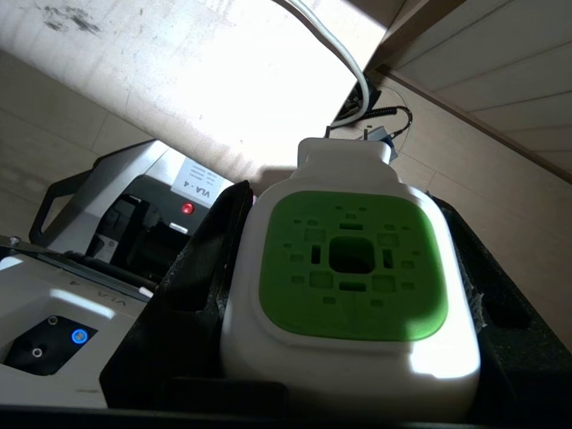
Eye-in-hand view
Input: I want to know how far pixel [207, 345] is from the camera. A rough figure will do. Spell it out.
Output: Seventy millimetres.
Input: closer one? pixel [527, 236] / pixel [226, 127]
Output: Pixel [226, 127].
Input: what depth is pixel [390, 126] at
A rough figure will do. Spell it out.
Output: One thousand one hundred forty-five millimetres.
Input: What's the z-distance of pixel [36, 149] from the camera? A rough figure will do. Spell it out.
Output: One thousand eighty millimetres.
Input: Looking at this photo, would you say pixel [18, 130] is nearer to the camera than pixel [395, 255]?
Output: No.
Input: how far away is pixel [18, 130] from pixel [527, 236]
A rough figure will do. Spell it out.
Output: One thousand five hundred three millimetres.
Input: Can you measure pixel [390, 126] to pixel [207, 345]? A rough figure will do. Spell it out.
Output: One thousand one hundred fifty-eight millimetres.
